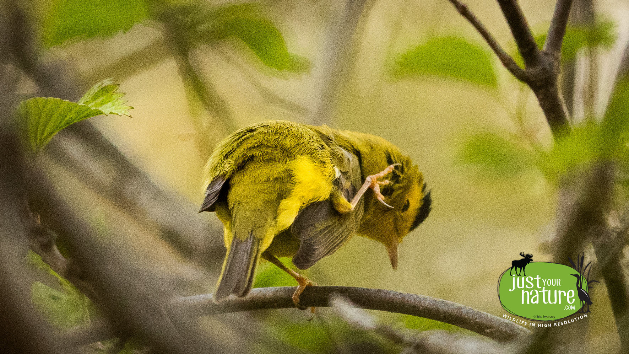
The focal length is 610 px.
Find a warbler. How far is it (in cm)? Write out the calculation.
Location: (306, 198)
Endpoints: (200, 211), (423, 181)
Span in pixels = sqrt((423 - 200)**2 + (211 - 181)**2) = 225 px
Physical span ~ 6.9 cm
Distance from the camera = focal length * physical span / span in pixels = 610 * 6.9 / 225 = 18.7 cm
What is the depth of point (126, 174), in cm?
20.3
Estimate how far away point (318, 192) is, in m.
0.19
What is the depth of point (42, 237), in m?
0.10
